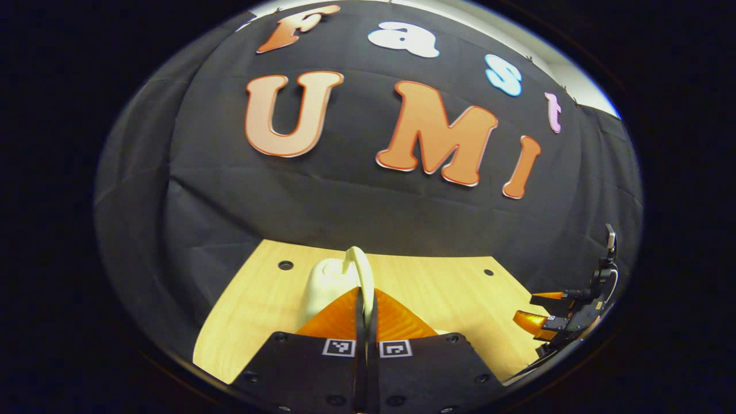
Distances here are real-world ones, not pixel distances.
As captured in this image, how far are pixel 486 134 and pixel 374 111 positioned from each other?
397mm

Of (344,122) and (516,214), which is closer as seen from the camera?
(344,122)

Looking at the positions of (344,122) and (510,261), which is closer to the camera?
(344,122)

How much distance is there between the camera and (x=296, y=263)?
0.638m

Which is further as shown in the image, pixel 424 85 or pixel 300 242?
pixel 300 242

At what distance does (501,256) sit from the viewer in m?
0.826

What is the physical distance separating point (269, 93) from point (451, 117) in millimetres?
578

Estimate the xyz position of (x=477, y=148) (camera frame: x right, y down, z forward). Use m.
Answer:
(0.379, -0.244, 0.518)

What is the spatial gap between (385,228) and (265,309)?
20.30 inches

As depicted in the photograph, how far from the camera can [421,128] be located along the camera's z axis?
1.583ft

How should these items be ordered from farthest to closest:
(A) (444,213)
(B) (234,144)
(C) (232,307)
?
(A) (444,213) → (B) (234,144) → (C) (232,307)

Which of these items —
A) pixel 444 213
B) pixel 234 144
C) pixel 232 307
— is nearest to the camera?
pixel 232 307

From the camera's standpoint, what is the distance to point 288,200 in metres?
0.600

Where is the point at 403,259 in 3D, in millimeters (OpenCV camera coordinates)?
(160, 242, 768)

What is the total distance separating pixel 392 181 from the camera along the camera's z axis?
579 millimetres

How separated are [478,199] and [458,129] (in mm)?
314

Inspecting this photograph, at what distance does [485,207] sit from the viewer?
64.2 cm

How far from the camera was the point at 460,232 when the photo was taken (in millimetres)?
706

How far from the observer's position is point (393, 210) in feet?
2.086

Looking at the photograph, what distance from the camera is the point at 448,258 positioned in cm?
80.4

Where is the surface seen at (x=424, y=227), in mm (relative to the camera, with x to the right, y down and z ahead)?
(219, 75, 685)

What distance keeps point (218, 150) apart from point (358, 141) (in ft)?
1.680

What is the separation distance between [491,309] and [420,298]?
307 millimetres
